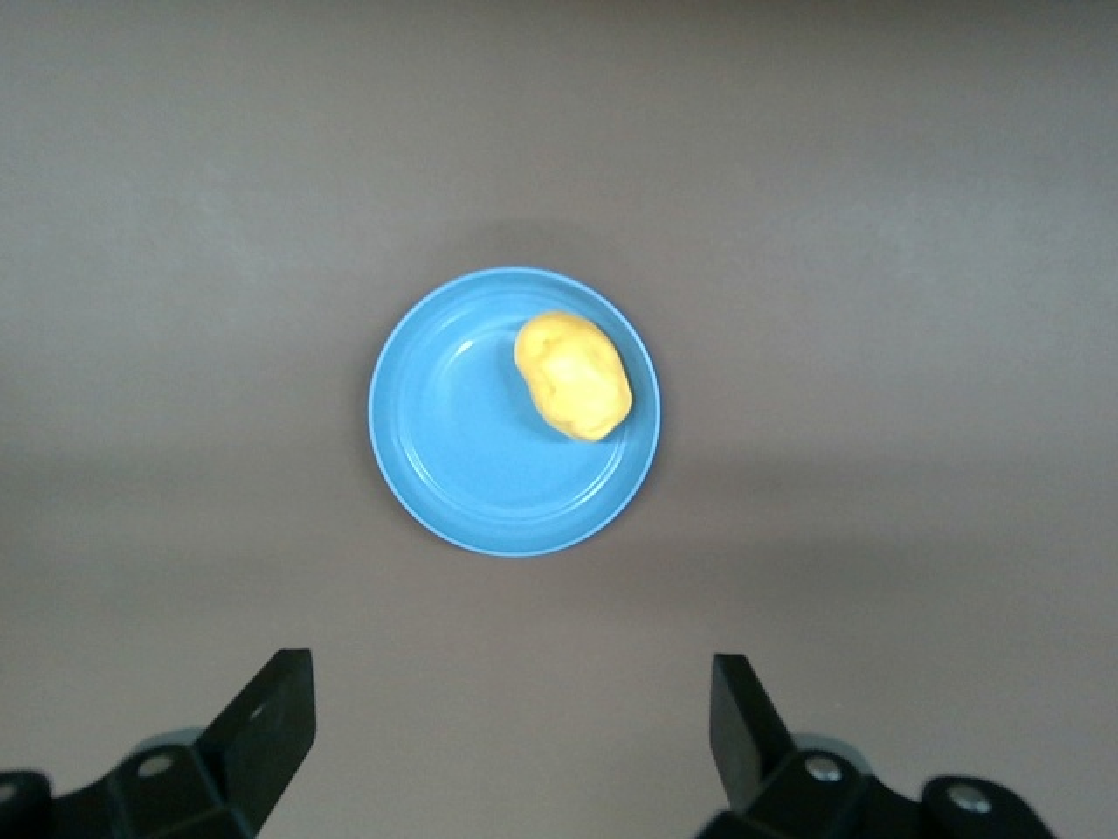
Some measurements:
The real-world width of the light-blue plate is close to 19.6 cm.
